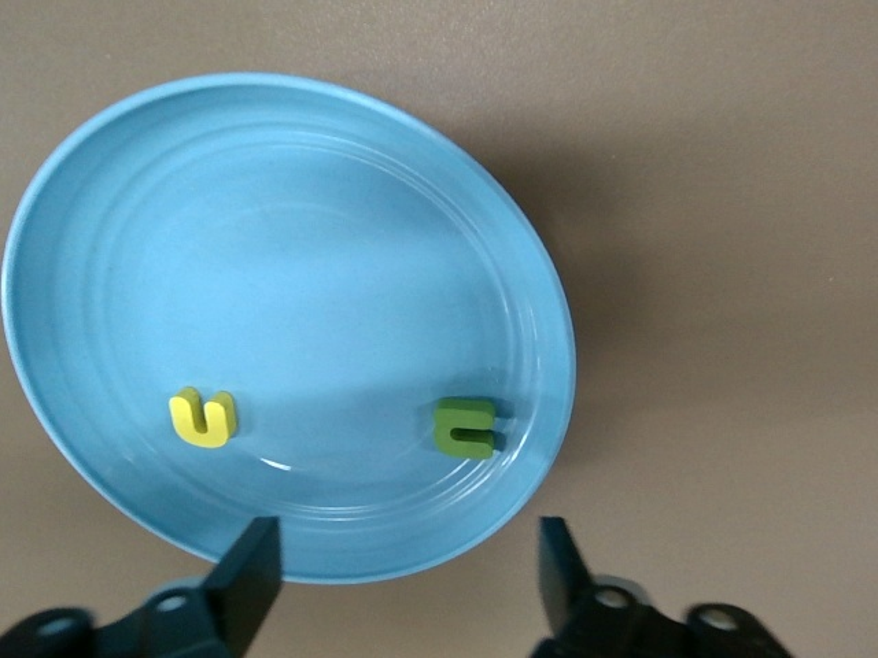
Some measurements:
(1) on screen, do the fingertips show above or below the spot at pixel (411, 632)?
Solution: In the photo, the fingertips are above the spot at pixel (411, 632).
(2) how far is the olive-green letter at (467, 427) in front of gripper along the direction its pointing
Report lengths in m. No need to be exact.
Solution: The forward distance from the fingertips along the approach axis to the olive-green letter at (467, 427) is 0.04 m.
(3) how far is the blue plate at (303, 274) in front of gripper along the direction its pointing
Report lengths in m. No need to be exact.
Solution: The forward distance from the fingertips along the approach axis to the blue plate at (303, 274) is 0.03 m.
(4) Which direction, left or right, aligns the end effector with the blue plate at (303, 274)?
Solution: Horizontally, the blue plate at (303, 274) is offset from the gripper to the left.
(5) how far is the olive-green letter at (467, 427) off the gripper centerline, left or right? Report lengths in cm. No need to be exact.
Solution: To be in line with the olive-green letter at (467, 427), the fingertips should slide 2 cm to the right.
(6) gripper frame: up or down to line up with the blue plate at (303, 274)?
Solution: To aim directly at the blue plate at (303, 274), the end effector must shift, in its own frame, up.
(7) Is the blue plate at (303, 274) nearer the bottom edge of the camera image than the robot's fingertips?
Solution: No.
